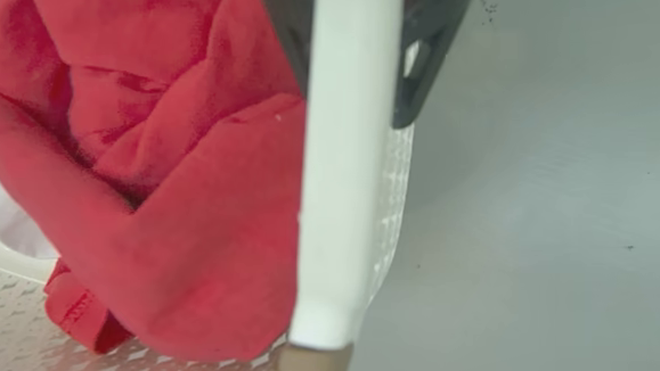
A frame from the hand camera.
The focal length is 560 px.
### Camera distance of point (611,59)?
About 28.5 centimeters.

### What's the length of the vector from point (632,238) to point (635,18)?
About 11.8 centimeters.

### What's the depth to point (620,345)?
About 29.6 centimeters.

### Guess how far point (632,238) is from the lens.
About 28.6 centimeters.

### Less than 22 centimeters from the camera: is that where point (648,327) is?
No.

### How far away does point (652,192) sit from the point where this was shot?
About 28.1 centimeters.

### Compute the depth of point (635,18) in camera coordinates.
About 27.9 centimeters.

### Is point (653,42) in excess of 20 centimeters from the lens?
Yes.

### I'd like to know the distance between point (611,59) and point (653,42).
About 2.3 centimeters.

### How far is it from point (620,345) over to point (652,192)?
About 8.4 centimeters.

